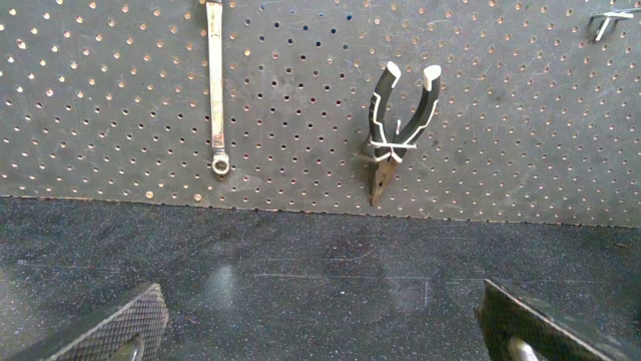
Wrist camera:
Kindly provide the distance between the point at [562, 133] and the point at [246, 285]. [cm]
=> 37.2 centimeters
Find the pliers. Give the pixel, then the depth in cm. If something is missing from the image, reply "can't see it".
=> [384, 160], 33.5 centimeters
Point to the wrench. If something is missing from the image, reply "can't see it".
=> [214, 80]
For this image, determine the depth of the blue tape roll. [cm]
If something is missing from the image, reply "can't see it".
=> can't see it
